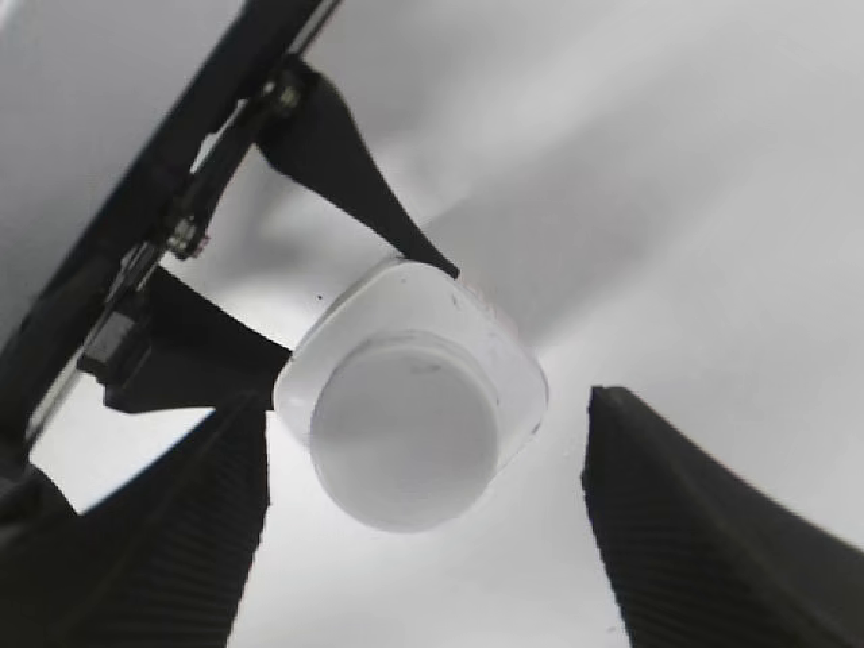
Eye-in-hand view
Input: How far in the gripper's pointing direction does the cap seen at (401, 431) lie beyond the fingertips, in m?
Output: 0.013 m
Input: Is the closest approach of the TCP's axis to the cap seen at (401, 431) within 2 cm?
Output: yes
